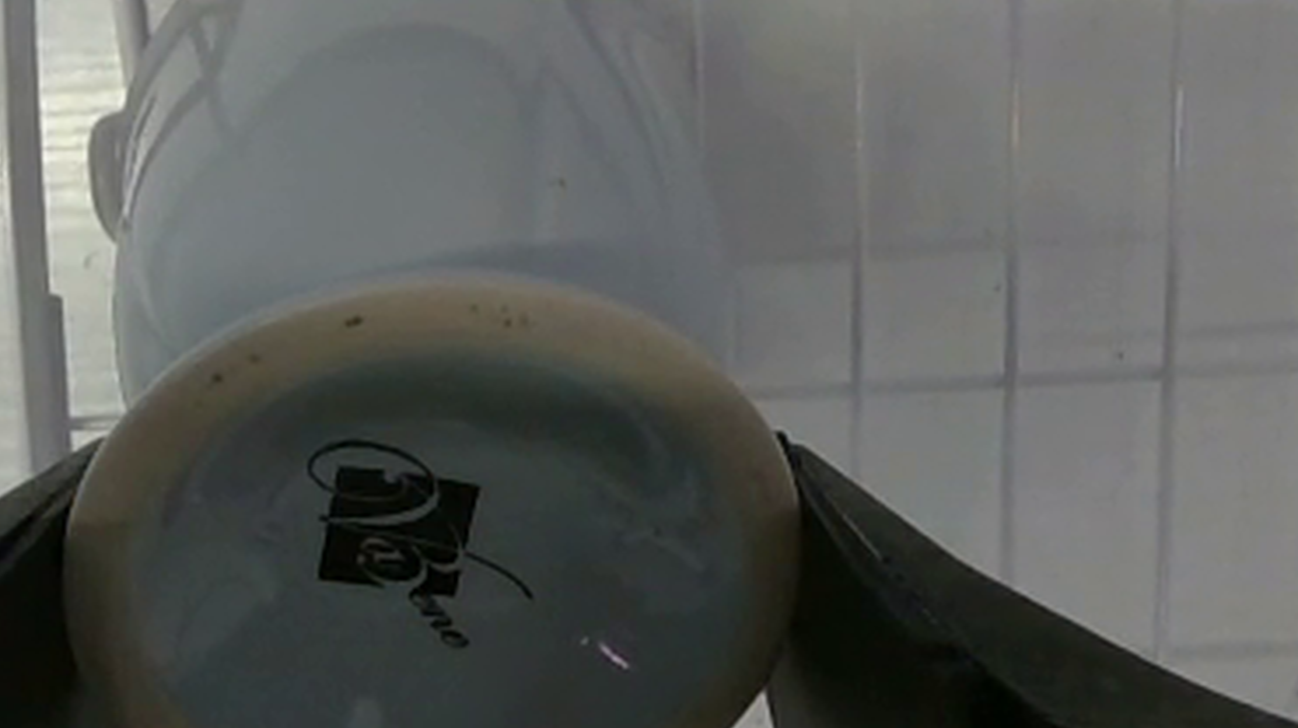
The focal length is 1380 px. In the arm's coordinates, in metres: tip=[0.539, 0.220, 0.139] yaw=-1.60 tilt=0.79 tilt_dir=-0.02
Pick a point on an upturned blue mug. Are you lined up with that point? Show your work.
Upturned blue mug: pixel (400, 176)
Spot straight below the gripper: (447, 474)
Gap right in the picture ≈ -0.005 m
Gap up in the picture ≈ 0.032 m
Picture right, in the arm's axes = (cos(yaw), sin(yaw)) = (cos(-1.60), sin(-1.60)) = (-0.029, -1.000)
Picture up, in the arm's axes = (-sin(yaw), cos(yaw)) = (1.000, -0.029)
Move = gap right × picture right + gap up × picture up = -0.005 × (-0.029, -1.000) + 0.032 × (1.000, -0.029) = (0.032, 0.004) m
Goal = tip + move = (0.539, 0.220) + (0.032, 0.004) = (0.571, 0.224) m
Distance to move = √(0.032² + 0.004²) = 0.032 m
Lined up (within 0.02 m)? 0.032 ≥ 0.02, so no
